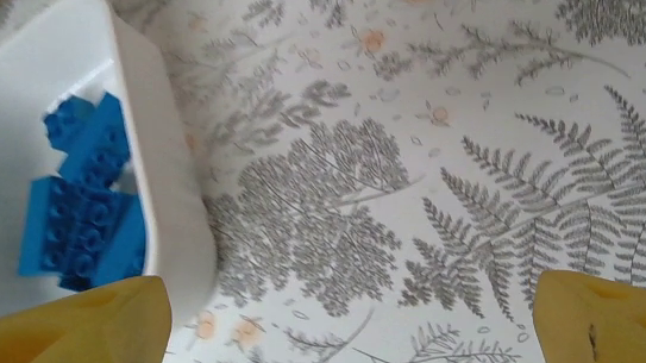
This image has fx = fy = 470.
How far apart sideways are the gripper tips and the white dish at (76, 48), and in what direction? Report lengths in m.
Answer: Roughly 0.202 metres to the left for the white dish at (76, 48).
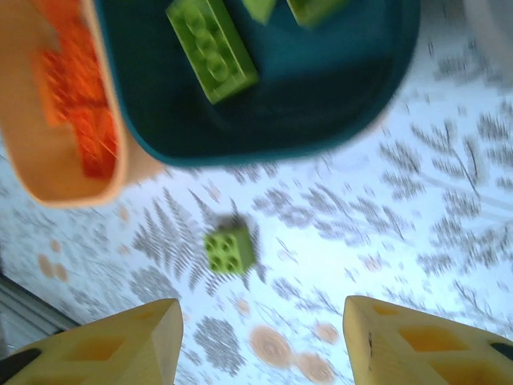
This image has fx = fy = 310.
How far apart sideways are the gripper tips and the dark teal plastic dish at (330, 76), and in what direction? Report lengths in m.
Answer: Roughly 0.042 metres to the right for the dark teal plastic dish at (330, 76).
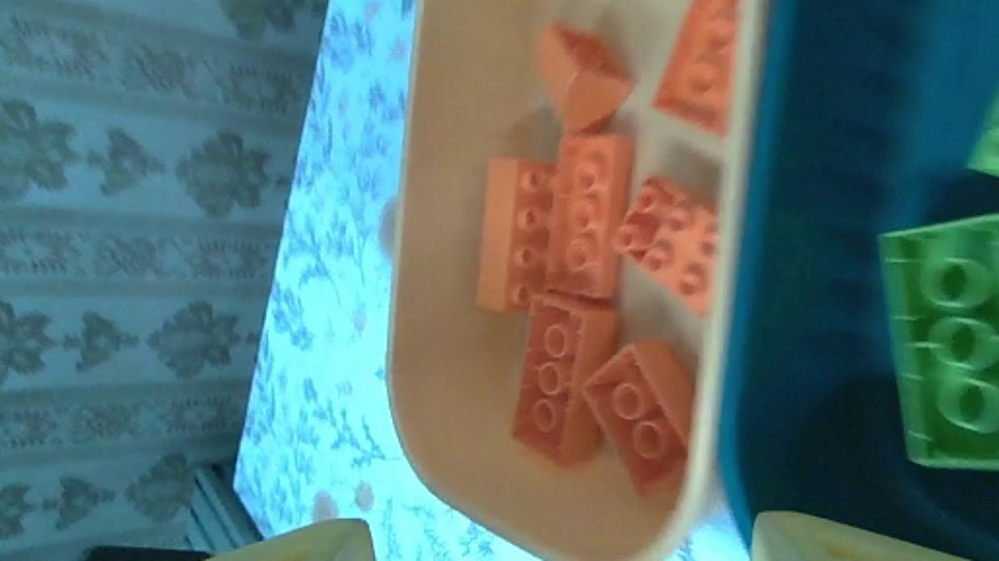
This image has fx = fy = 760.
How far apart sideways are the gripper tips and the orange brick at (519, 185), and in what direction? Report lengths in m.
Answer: Roughly 0.013 metres to the left for the orange brick at (519, 185).
